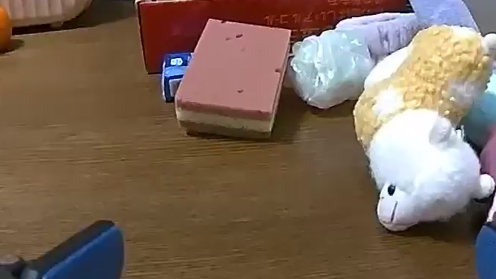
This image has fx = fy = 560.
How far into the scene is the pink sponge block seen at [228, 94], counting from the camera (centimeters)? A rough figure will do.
~39 centimeters
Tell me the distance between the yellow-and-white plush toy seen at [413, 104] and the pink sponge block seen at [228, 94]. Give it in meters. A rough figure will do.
~0.14 meters
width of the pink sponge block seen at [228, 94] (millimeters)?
~72 millimeters
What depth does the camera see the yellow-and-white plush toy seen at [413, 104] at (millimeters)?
~324 millimeters
